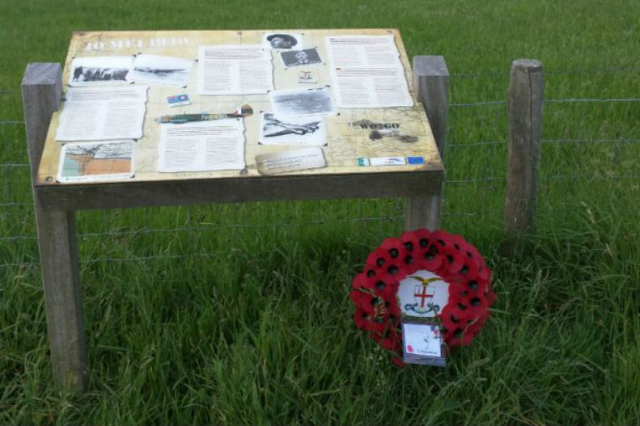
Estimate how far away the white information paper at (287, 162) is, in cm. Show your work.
Edge pixels: (256, 164), (325, 156)
Physical size ≈ 23.9 cm
Size in pixels = sqrt((325 - 256)^2 + (164 - 156)^2) = 69 px
Focal length ≈ 810 px
Distance = focal length * physical size / size in pixels = 810 * 23.9 / 69 = 280.6 cm
